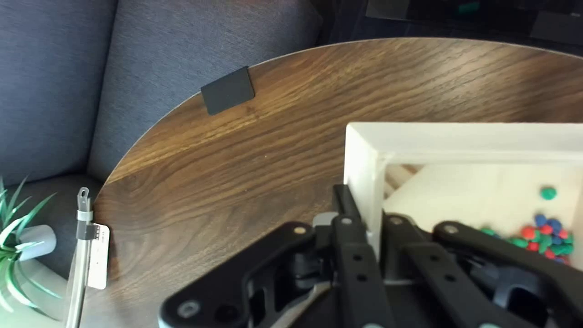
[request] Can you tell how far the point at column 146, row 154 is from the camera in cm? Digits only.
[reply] 36.5
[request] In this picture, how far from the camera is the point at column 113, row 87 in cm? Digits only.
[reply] 116.4
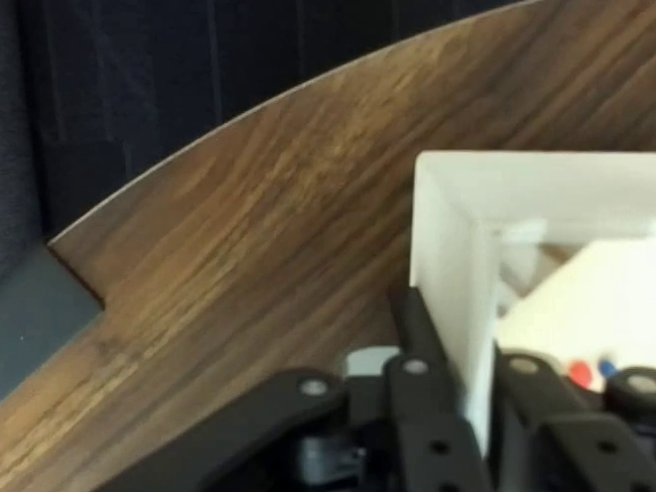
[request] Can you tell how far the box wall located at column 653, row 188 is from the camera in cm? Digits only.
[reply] 14.4
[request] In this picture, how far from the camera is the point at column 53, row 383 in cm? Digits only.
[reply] 23.1
